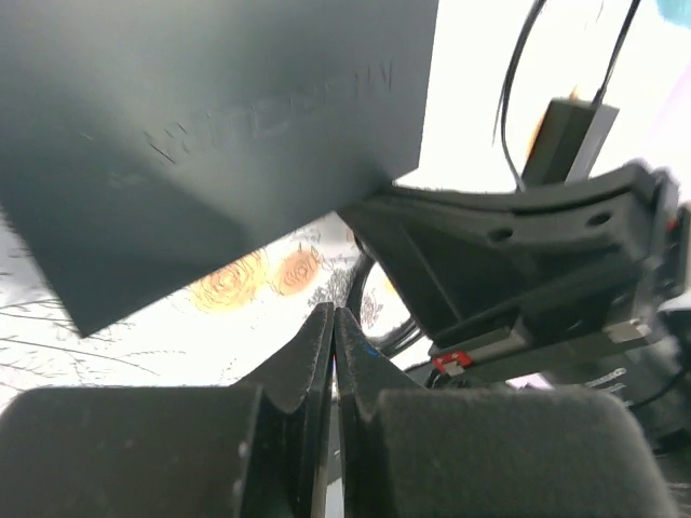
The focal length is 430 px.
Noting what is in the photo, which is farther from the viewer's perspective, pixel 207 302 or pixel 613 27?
pixel 613 27

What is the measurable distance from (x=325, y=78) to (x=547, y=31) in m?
0.218

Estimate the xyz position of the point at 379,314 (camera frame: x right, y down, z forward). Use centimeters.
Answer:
(3.1, 3.8, 31.1)

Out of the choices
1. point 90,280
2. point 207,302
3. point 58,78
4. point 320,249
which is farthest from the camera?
point 320,249

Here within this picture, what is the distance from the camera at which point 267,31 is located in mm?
117

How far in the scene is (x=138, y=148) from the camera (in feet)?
0.358

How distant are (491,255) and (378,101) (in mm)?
73

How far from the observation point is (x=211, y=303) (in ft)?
0.628

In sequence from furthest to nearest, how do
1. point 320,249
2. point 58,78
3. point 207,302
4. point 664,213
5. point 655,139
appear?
point 655,139 > point 320,249 > point 207,302 > point 664,213 > point 58,78

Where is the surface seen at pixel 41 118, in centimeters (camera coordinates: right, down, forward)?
(-6.5, -3.2, 9.2)

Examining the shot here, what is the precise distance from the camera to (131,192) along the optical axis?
4.49 inches

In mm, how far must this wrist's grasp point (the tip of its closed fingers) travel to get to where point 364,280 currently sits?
120

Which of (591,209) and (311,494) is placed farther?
(591,209)

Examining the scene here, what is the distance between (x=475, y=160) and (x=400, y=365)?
0.192 metres

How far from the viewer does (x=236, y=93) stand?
120mm

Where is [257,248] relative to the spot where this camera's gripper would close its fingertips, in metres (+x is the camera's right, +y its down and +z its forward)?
(-0.028, -0.023, 0.009)

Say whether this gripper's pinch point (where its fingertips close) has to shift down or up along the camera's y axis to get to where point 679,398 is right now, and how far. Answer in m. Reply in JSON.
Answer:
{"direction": "down", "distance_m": 0.031}

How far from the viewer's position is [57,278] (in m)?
0.113

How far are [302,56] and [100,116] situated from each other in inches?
2.41

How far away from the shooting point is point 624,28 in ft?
1.171

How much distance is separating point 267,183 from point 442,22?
0.130m

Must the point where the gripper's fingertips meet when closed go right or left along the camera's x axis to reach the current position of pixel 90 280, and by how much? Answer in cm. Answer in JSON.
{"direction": "left", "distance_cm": 6.8}

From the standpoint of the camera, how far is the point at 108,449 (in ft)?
0.099

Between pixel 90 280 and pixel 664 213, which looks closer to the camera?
pixel 90 280

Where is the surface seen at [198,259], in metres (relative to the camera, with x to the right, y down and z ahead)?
(-0.046, -0.001, 0.141)

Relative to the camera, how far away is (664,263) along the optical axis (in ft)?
0.442

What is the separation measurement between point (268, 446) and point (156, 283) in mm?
109
